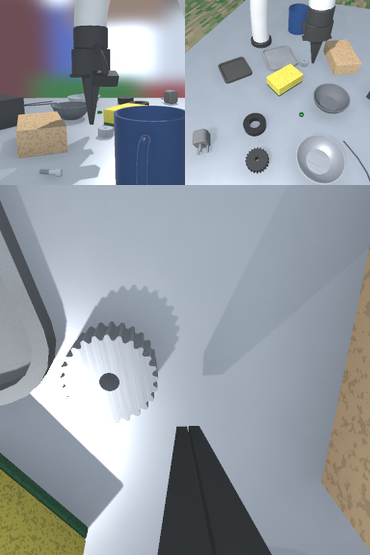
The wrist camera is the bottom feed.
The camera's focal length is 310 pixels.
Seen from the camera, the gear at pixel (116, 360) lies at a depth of 4 inches.
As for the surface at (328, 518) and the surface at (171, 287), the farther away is the surface at (328, 518).
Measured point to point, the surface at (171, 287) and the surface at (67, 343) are 2 inches apart.
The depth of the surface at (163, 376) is 5 inches.
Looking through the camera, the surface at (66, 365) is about 4 inches away.
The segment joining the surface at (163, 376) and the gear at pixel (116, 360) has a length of 1 inch.
